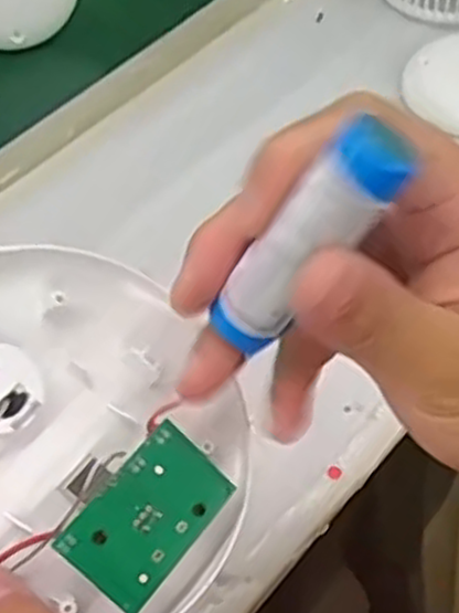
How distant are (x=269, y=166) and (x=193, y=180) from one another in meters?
0.40

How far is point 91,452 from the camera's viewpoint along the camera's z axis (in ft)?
0.76

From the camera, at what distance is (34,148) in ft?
1.95

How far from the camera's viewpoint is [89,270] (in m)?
0.24

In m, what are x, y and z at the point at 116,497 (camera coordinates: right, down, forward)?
(-0.030, 0.050, 0.214)

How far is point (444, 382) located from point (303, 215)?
0.186 feet

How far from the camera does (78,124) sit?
0.60 metres

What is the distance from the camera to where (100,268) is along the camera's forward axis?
240 mm

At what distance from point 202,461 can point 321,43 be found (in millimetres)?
498

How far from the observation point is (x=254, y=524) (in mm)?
387

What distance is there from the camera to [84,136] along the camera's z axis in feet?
1.92

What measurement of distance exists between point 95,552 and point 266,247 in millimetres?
88

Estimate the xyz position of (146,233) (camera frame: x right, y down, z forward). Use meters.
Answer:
(-0.054, -0.047, 0.555)

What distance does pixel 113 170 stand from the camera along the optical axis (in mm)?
578

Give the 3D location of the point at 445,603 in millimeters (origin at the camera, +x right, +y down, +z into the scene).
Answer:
(144, 198, 526)

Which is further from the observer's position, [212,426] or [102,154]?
[102,154]

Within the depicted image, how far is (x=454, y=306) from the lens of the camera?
0.21m

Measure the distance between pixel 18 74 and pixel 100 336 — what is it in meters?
0.51

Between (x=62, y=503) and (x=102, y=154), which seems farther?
(x=102, y=154)

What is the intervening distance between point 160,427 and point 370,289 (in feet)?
0.23
